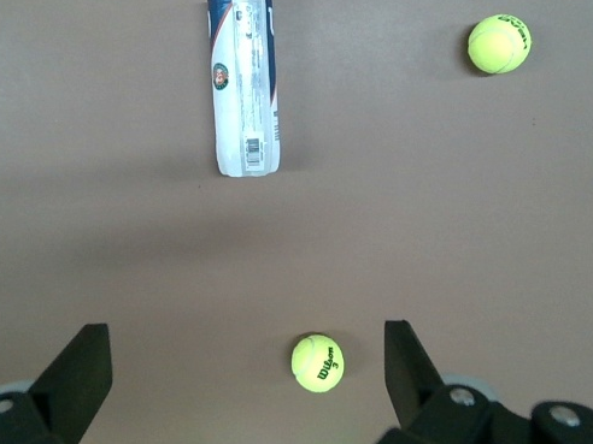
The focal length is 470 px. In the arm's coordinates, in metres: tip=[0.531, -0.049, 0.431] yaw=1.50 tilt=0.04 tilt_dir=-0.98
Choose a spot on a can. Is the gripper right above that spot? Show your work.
Can: at (242, 66)
Spot straight below the gripper: (276, 163)
Offset right in the picture ≈ -0.036 m
Offset up in the picture ≈ 0.113 m
Picture right, in the arm's axes = (cos(yaw), sin(yaw)) = (cos(1.50), sin(1.50)) = (0.071, 0.997)
Picture up, in the arm's axes = (-sin(yaw), cos(yaw)) = (-0.997, 0.071)
Move = offset right · picture right + offset up · picture up = -0.036 · (0.071, 0.997) + 0.113 · (-0.997, 0.071) = (-0.115, -0.028) m
Goal = tip + move = (0.531, -0.049) + (-0.115, -0.028) = (0.416, -0.077) m
Distance to move = √((-0.115)² + (-0.028)²) = 0.118 m
Lined up (within 0.02 m)? 0.118 ≥ 0.02, so no
